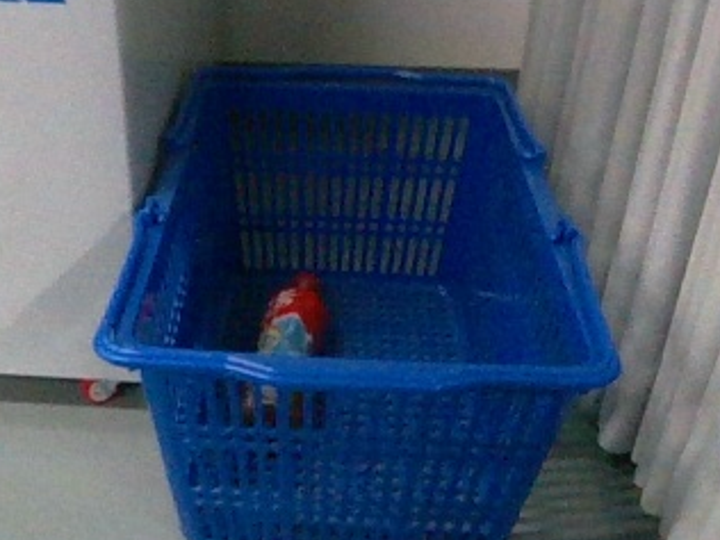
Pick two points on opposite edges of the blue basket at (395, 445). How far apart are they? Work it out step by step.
Actual span ≈ 33.3 cm
Edges: (112, 302), (606, 329)
Span in the image = √((606 - 112)² + (329 - 302)²) = 495 px
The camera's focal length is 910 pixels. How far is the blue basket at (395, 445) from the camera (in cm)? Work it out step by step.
Depth = focal length × actual span / span in the image = 910 × 33.3 / 495 = 61.2 cm
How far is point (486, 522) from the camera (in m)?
0.71
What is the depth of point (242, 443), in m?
0.68
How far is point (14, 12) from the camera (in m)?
0.66
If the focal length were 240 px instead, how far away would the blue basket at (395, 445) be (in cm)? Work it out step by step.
Depth = focal length × actual span / span in the image = 240 × 33.3 / 495 = 16.1 cm
